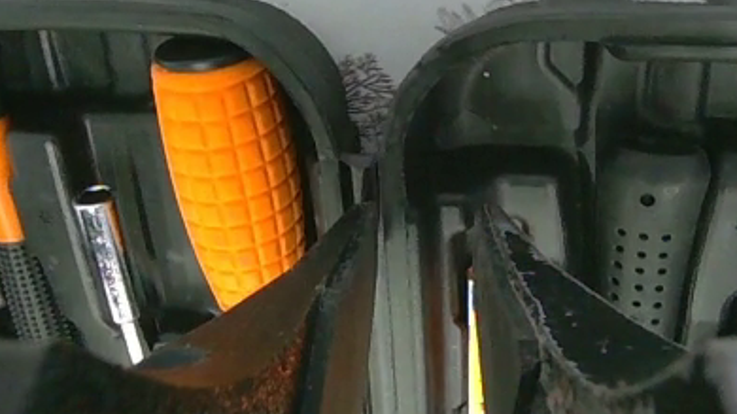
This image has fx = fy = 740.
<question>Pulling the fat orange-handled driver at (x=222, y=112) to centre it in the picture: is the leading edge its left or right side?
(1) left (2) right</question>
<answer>2</answer>
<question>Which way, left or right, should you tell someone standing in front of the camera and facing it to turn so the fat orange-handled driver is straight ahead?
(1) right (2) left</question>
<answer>1</answer>
